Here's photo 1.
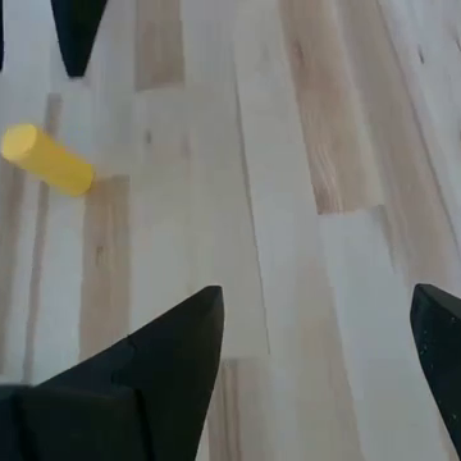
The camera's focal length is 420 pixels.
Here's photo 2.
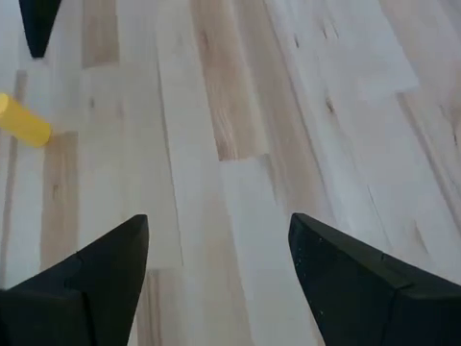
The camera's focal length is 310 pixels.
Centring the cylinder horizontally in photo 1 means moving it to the right.
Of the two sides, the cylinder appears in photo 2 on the left.
